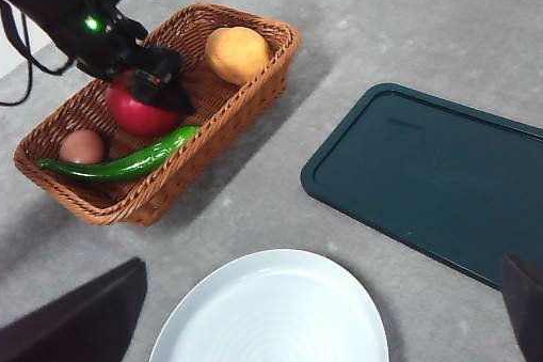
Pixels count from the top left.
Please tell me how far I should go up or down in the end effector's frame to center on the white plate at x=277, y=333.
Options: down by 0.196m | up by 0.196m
down by 0.196m
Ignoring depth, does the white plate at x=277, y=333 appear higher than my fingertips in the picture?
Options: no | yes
no
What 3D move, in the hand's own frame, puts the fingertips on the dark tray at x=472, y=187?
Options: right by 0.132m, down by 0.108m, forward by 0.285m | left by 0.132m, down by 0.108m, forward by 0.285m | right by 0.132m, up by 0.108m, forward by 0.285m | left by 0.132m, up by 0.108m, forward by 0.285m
right by 0.132m, down by 0.108m, forward by 0.285m
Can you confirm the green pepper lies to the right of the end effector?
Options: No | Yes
No
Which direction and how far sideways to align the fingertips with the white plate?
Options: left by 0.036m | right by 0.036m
left by 0.036m
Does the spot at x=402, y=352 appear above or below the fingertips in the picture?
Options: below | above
below
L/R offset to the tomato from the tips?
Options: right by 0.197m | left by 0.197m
left by 0.197m
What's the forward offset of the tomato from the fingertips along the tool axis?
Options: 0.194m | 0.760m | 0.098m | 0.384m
0.384m
